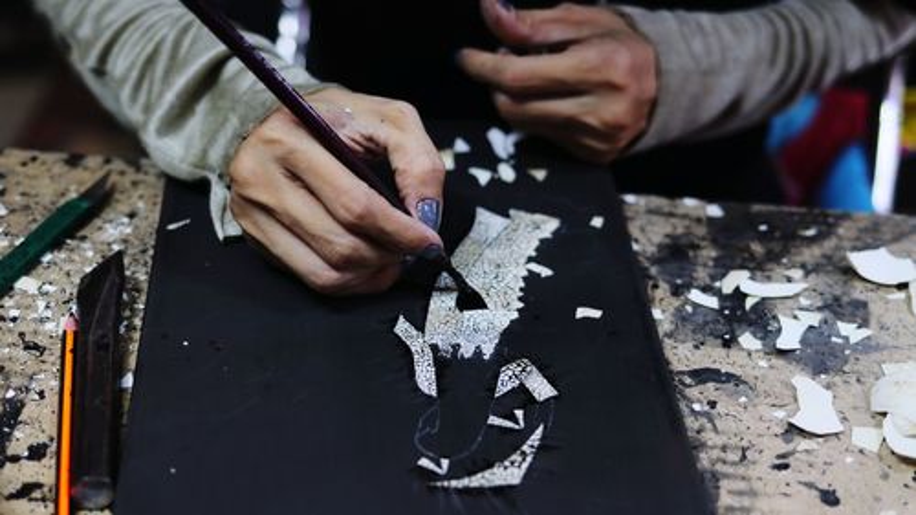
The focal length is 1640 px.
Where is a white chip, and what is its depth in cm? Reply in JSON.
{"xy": [772, 288], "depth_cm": 77.7}
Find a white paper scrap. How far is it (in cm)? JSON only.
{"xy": [501, 470], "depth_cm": 65.9}
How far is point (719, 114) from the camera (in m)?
0.900
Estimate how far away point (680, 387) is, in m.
0.716
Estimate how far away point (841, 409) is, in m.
0.711
